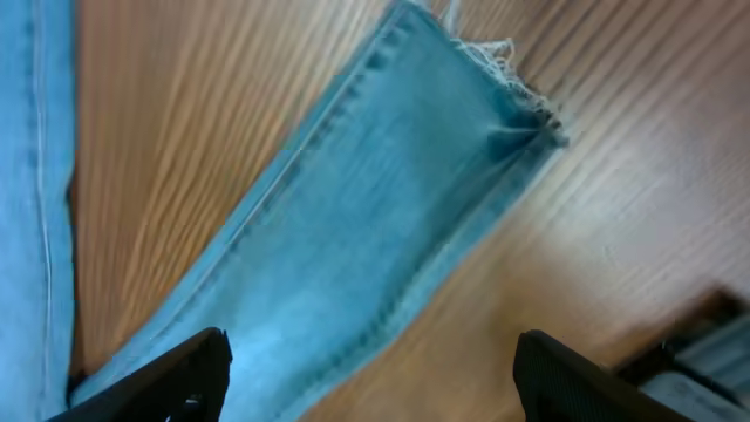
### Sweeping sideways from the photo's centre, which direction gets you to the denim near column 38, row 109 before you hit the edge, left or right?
Left

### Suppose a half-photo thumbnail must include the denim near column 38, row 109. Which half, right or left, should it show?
Left

